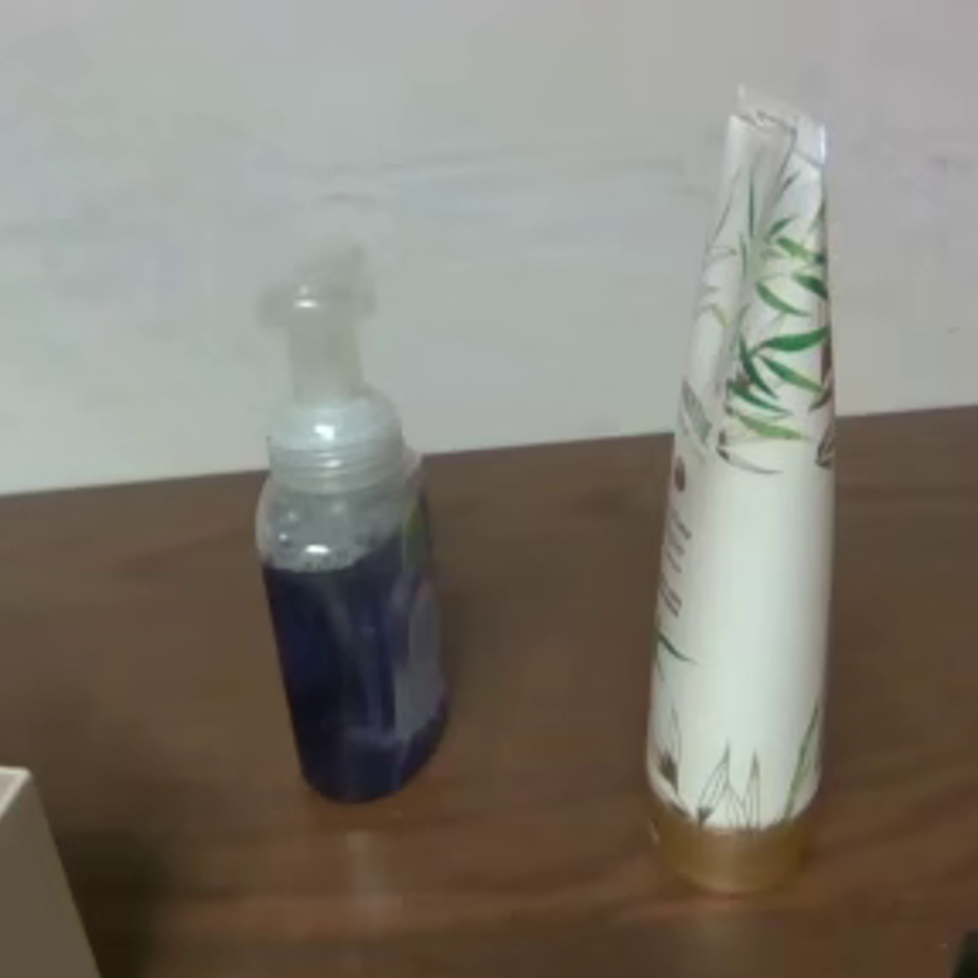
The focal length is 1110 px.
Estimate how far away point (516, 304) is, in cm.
55.5
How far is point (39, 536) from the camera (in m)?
0.57
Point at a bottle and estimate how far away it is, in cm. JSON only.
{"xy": [345, 529], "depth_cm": 32.6}
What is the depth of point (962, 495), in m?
0.51
